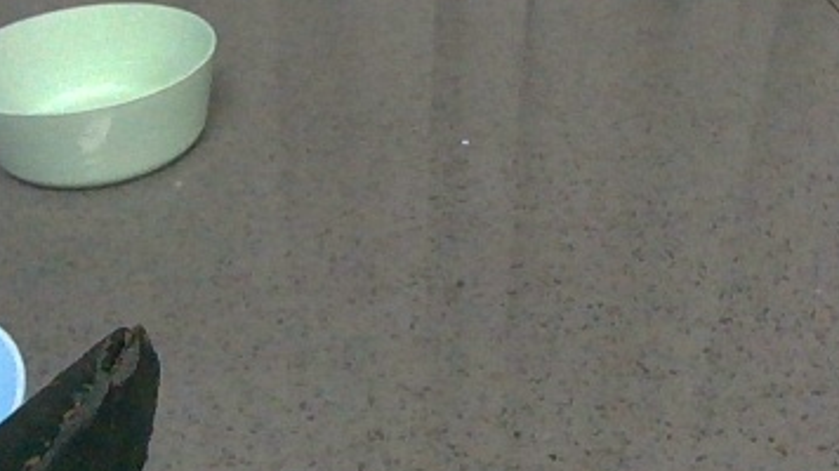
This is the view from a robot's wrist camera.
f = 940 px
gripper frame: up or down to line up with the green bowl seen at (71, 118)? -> down
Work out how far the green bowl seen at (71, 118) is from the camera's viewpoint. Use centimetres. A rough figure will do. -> 38 centimeters
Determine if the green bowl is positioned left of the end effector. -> yes
